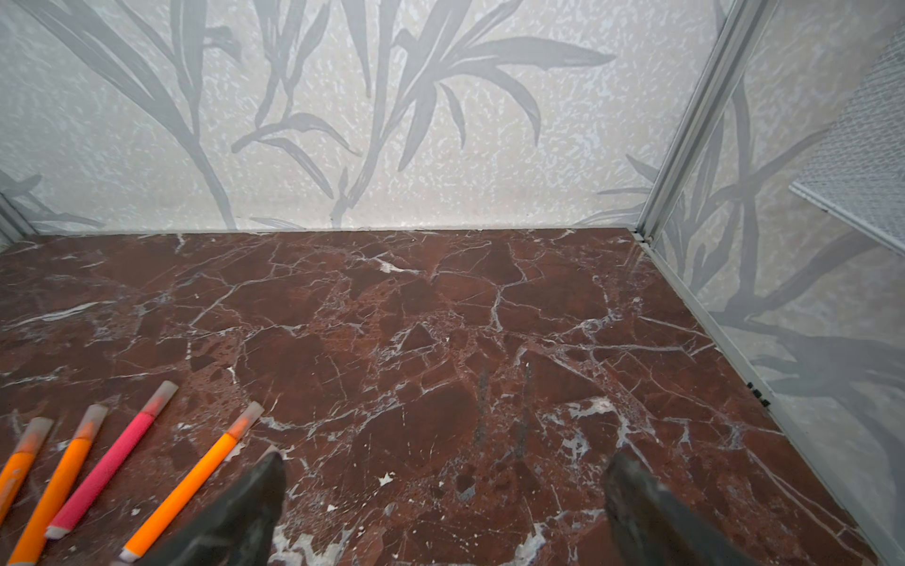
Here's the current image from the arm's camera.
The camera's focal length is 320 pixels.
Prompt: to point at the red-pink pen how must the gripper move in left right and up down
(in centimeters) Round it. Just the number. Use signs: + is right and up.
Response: [-31, -19]

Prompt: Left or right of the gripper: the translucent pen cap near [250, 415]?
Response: left

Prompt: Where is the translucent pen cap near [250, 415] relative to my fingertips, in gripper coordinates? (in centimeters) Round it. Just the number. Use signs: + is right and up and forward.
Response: [-19, -17, 18]

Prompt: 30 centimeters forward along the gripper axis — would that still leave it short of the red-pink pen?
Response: no

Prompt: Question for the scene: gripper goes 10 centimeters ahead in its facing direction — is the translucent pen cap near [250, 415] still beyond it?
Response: yes

